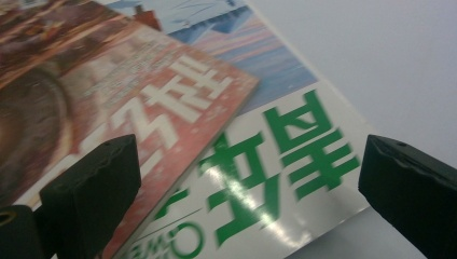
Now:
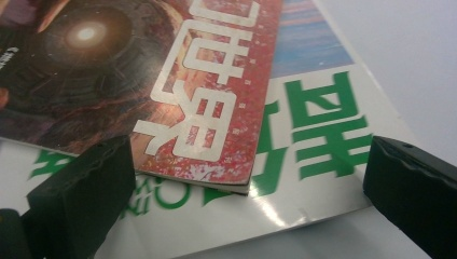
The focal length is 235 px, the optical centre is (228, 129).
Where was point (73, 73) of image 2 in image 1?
out of view
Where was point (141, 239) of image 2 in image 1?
out of view
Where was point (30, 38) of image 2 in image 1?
out of view
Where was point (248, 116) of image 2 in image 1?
moved
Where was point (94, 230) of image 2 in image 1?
on the gripper
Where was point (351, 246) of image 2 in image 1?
out of view
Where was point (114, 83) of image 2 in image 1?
out of view
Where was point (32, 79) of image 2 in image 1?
out of view
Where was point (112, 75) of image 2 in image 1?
out of view
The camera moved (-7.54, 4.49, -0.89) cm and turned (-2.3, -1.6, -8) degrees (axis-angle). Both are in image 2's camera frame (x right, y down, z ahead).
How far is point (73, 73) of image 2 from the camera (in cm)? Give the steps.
In image 1: out of view, so can't triangulate
Estimated depth ~ 11.1 cm
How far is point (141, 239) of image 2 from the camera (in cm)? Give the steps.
In image 1: out of view, so can't triangulate
Estimated depth ~ 7.8 cm
